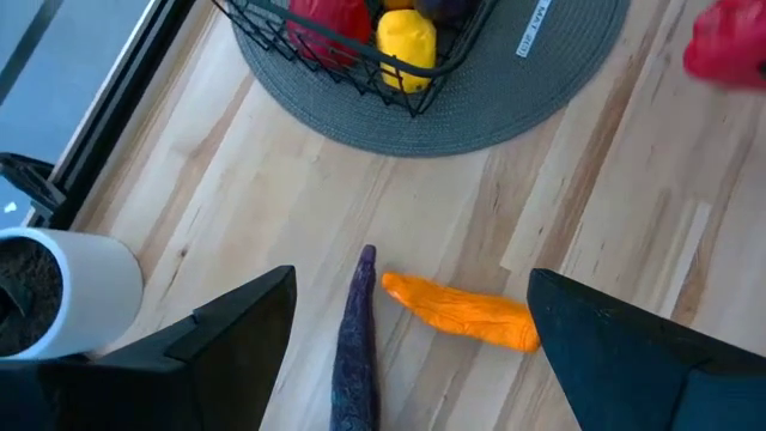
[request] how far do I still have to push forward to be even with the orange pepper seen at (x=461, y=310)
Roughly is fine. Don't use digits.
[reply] fifteen centimetres
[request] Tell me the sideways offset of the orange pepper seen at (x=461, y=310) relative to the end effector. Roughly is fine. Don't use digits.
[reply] right: four centimetres
